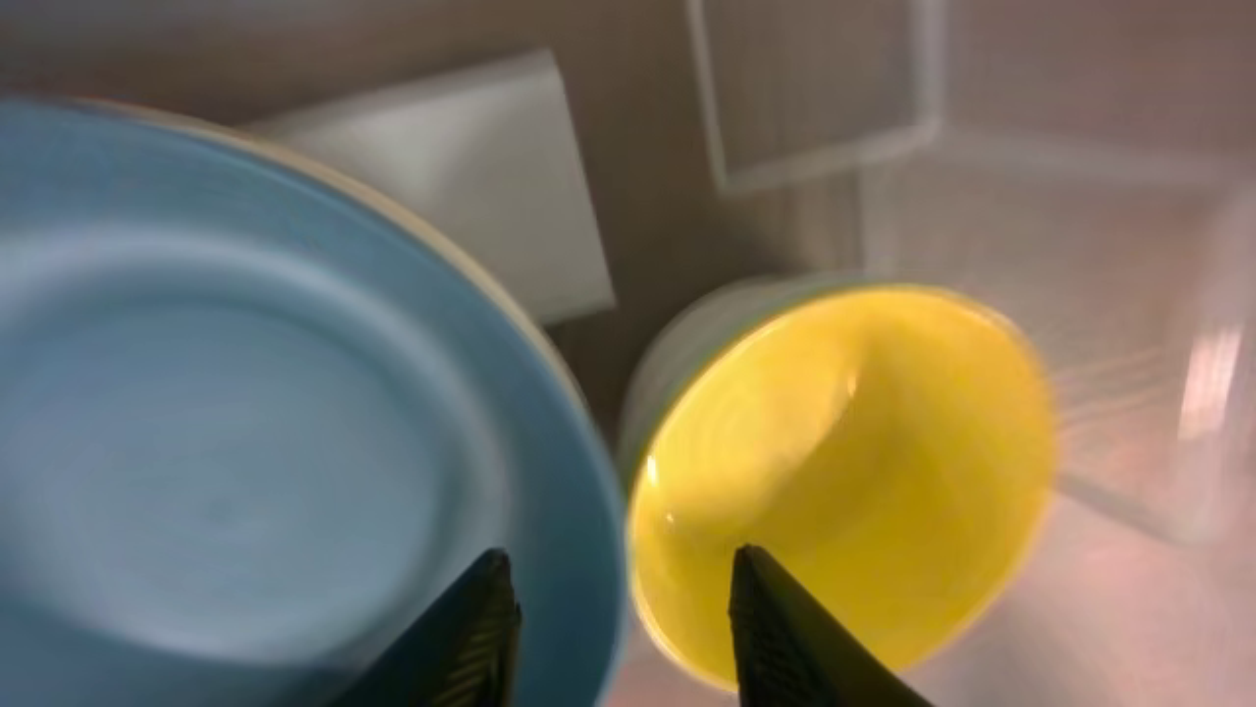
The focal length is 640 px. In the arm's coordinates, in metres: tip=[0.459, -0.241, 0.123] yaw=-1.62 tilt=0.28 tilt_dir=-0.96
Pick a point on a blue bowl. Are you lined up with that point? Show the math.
Blue bowl: pixel (295, 423)
Going straight down, the gripper lands at: (572, 431)
Offset right in the picture ≈ -0.072 m
Offset up in the picture ≈ -0.010 m
Picture right, in the arm's axes = (cos(yaw), sin(yaw)) = (cos(-1.62), sin(-1.62)) = (-0.049, -0.999)
Picture up, in the arm's axes = (-sin(yaw), cos(yaw)) = (0.999, -0.049)
Move = offset right · picture right + offset up · picture up = -0.072 · (-0.049, -0.999) + (-0.010) · (0.999, -0.049) = (-0.006, 0.072) m
New position = tip + move = (0.459, -0.241) + (-0.006, 0.072) = (0.453, -0.169) m
Distance to move = √((-0.006)² + 0.072²) = 0.072 m
Lined up (within 0.02 m)? 0.072 ≥ 0.02, so no
